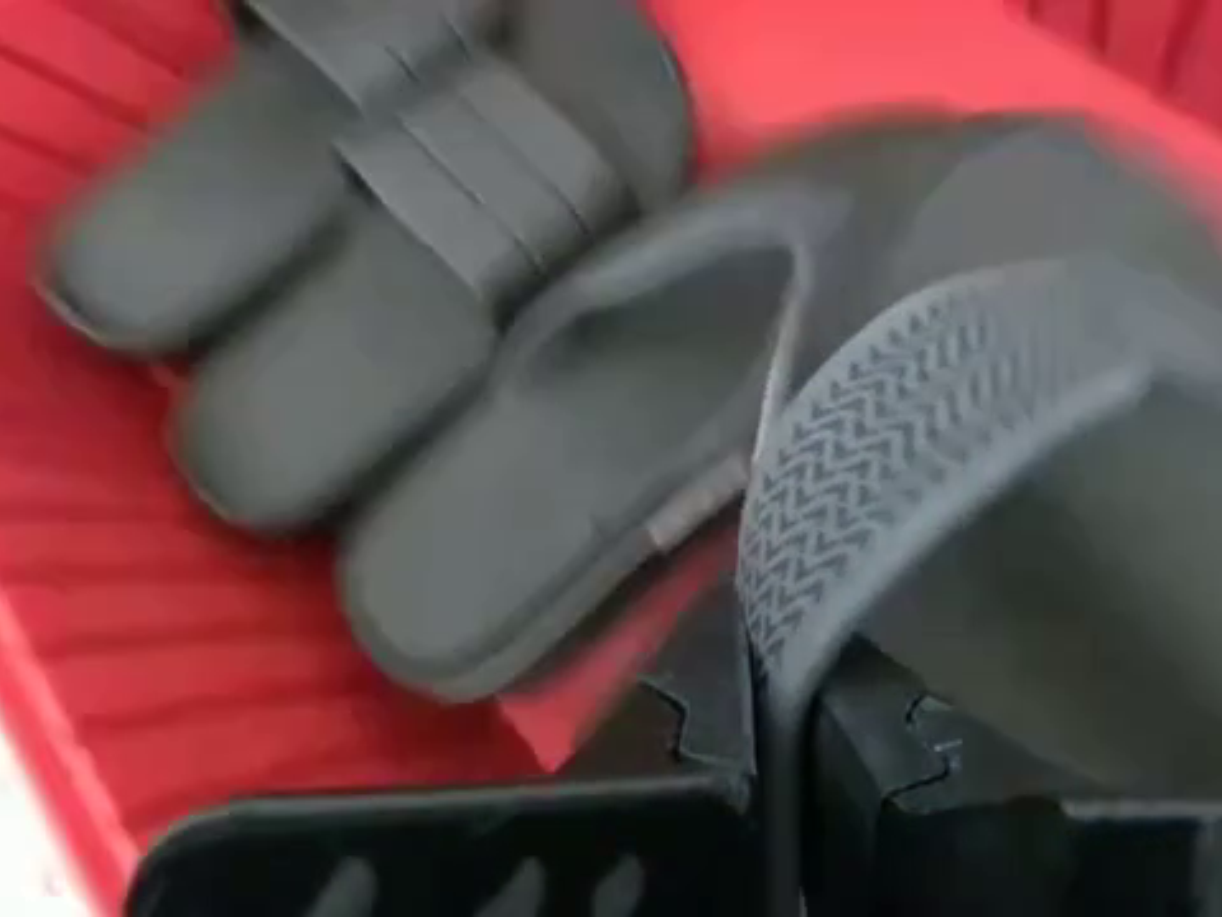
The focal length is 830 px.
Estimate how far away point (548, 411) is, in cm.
30.7
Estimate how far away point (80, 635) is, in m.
0.25
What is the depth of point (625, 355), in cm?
30.4
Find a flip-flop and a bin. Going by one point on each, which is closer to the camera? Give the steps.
Flip-flop: at (500, 182), depth: about 31.0 cm
Bin: at (187, 691), depth: about 26.1 cm
Comparison: 26.1 < 31.0
Answer: bin
